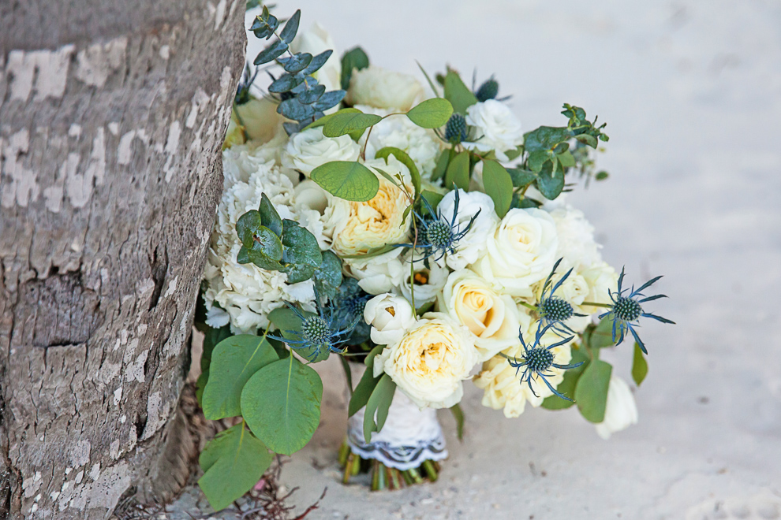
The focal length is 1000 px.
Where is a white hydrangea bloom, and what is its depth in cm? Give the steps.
Position in the image: (225, 247)
Opposite edges: (247, 330), (253, 150)
Size in pixels = √((253 − 247)² + (330 − 150)²) = 180 px
Actual size ≈ 12.0 cm
Depth = focal length × actual size / size in pixels = 1000 × 12.0 / 180 = 66.7 cm
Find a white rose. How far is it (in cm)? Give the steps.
Position in the image: (430, 362)
Opposite edges: (396, 383), (469, 336)
Size in pixels = √((469 − 396)² + (383 − 336)²) = 87 px
Actual size ≈ 5.7 cm
Depth = focal length × actual size / size in pixels = 1000 × 5.7 / 87 = 65.5 cm
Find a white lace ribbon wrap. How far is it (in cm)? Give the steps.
Position in the image: (400, 436)
Opposite edges: (347, 436), (443, 436)
Size in pixels = 443 − 347 = 96 px
Actual size ≈ 7.5 cm
Depth = focal length × actual size / size in pixels = 1000 × 7.5 / 96 = 78.1 cm
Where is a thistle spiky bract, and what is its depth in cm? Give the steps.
Position in the image: (320, 329)
Opposite edges: (270, 337), (360, 318)
Size in pixels = √((360 − 270)² + (337 − 318)²) = 92 px
Actual size ≈ 6.0 cm
Depth = focal length × actual size / size in pixels = 1000 × 6.0 / 92 = 65.2 cm
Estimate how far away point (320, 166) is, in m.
0.644
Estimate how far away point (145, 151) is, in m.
0.562
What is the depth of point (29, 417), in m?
0.606
